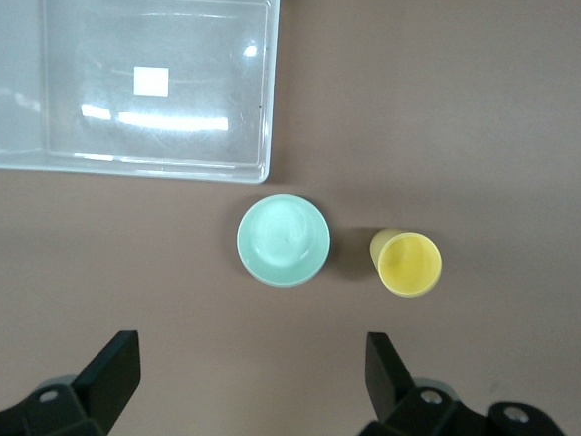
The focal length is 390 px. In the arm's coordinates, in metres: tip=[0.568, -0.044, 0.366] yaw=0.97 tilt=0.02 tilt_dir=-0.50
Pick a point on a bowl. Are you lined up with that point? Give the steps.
Bowl: at (284, 240)
Where the gripper would land: (269, 225)
Error right in the picture ≈ 0.020 m
Error up in the picture ≈ -0.022 m
Picture right, in the arm's axes = (cos(yaw), sin(yaw)) = (cos(0.97), sin(0.97)) = (0.565, 0.825)
Picture up, in the arm's axes = (-sin(yaw), cos(yaw)) = (-0.825, 0.565)
Move = error right × picture right + error up × picture up = 0.020 × (0.565, 0.825) + (-0.022) × (-0.825, 0.565) = (0.029, 0.004) m
New position = tip + move = (0.568, -0.044) + (0.029, 0.004) = (0.597, -0.040) m
Distance to move = √(0.029² + 0.004²) = 0.029 m
Lined up (within 0.02 m)? 0.029 ≥ 0.02, so no
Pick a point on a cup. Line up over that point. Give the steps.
Cup: at (409, 263)
Where the gripper would land: (269, 225)
Error right in the picture ≈ 0.187 m
Error up in the picture ≈ -0.050 m
Picture right, in the arm's axes = (cos(yaw), sin(yaw)) = (cos(0.97), sin(0.97)) = (0.565, 0.825)
Picture up, in the arm's axes = (-sin(yaw), cos(yaw)) = (-0.825, 0.565)
Move = error right × picture right + error up × picture up = 0.187 × (0.565, 0.825) + (-0.050) × (-0.825, 0.565) = (0.147, 0.126) m
New position = tip + move = (0.568, -0.044) + (0.147, 0.126) = (0.715, 0.082) m
Distance to move = √(0.147² + 0.126²) = 0.194 m
Already lined up (within 0.02 m)? 0.194 ≥ 0.02, so no
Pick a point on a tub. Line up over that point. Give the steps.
Tub: at (194, 76)
Where the gripper would land: (269, 225)
Error right in the picture ≈ -0.095 m
Error up in the picture ≈ 0.202 m
Picture right, in the arm's axes = (cos(yaw), sin(yaw)) = (cos(0.97), sin(0.97)) = (0.565, 0.825)
Picture up, in the arm's axes = (-sin(yaw), cos(yaw)) = (-0.825, 0.565)
Move = error right × picture right + error up × picture up = -0.095 × (0.565, 0.825) + 0.202 × (-0.825, 0.565) = (-0.220, 0.036) m
New position = tip + move = (0.568, -0.044) + (-0.220, 0.036) = (0.348, -0.008) m
Distance to move = √((-0.220)² + 0.036²) = 0.223 m
Already lined up (within 0.02 m)? 0.223 ≥ 0.02, so no
